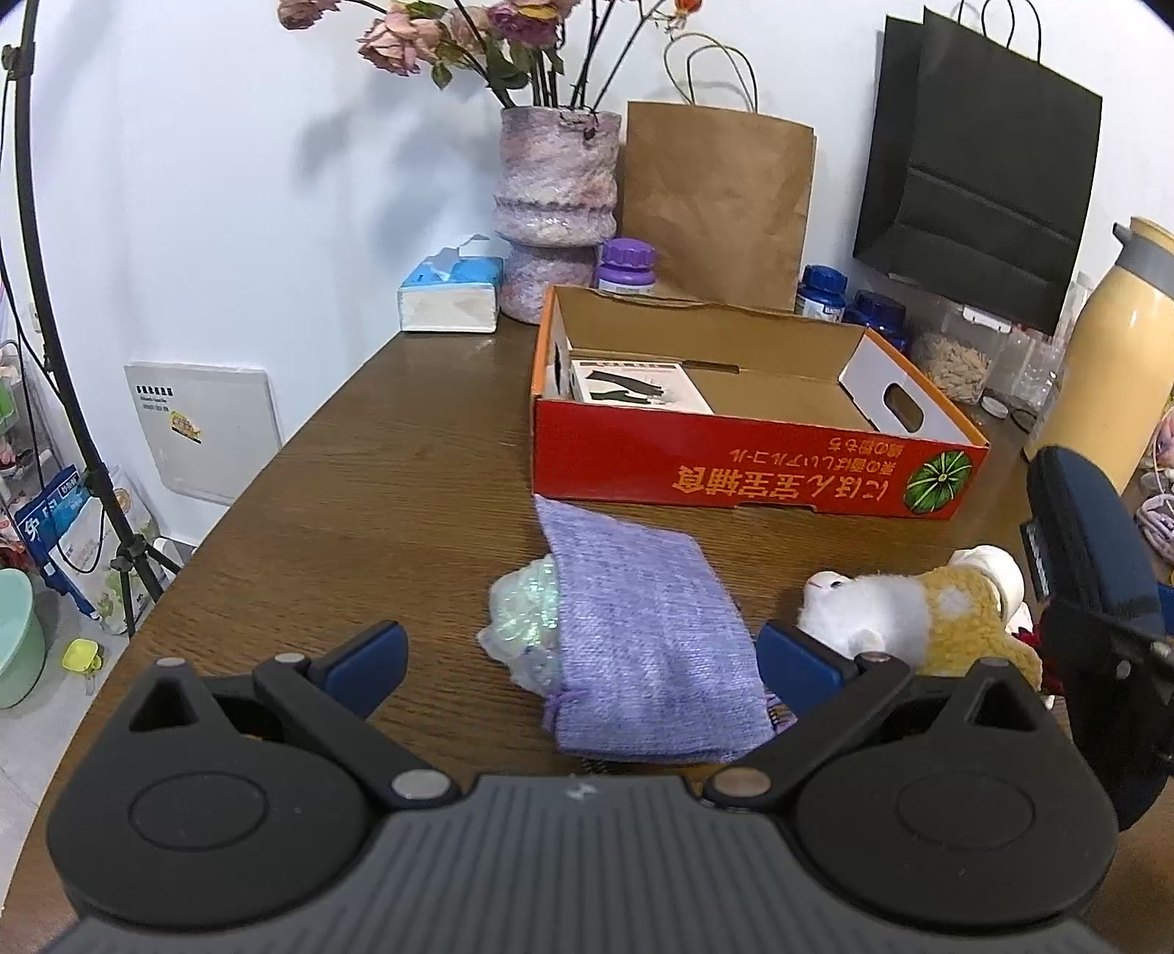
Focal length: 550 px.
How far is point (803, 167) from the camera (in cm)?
47.3
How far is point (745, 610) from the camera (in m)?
0.28
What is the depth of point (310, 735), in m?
0.07
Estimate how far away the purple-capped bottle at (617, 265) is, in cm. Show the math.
Actual span ~ 5.3 cm
Opposite edges: (599, 263), (652, 269)
Span in pixels = sqrt((652 - 599)**2 + (269 - 263)**2) = 53 px
Depth = focal length * actual span / span in pixels = 550 * 5.3 / 53 = 55.0 cm
